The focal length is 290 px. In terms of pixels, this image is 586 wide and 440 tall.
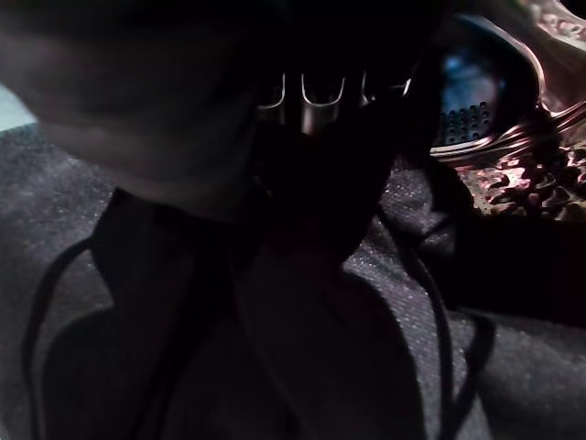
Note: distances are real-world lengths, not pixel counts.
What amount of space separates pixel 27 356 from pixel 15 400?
0.015 meters

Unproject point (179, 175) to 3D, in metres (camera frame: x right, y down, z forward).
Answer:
(-0.024, -0.014, 0.069)

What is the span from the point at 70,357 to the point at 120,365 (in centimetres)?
2.1

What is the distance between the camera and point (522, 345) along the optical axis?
0.307 feet

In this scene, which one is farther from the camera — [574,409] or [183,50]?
[574,409]

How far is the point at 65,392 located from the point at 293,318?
7.2 centimetres

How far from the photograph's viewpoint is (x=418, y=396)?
77mm

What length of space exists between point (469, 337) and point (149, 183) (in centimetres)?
10.7

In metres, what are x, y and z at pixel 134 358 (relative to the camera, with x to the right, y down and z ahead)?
(-0.041, 0.035, 0.081)

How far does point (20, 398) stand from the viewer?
0.304 ft

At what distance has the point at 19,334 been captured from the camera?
0.318 ft

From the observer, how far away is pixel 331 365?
7.6cm

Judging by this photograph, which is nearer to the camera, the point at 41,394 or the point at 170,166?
the point at 170,166

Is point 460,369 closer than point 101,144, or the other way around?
point 101,144

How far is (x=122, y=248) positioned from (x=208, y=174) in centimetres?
4.4

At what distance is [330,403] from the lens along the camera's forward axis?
0.240 ft

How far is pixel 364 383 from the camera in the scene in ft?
0.249

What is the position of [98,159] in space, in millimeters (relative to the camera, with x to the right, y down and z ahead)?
(-40, -16, 64)

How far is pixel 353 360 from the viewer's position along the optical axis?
0.256 ft

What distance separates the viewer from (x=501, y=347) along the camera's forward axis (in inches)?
3.69
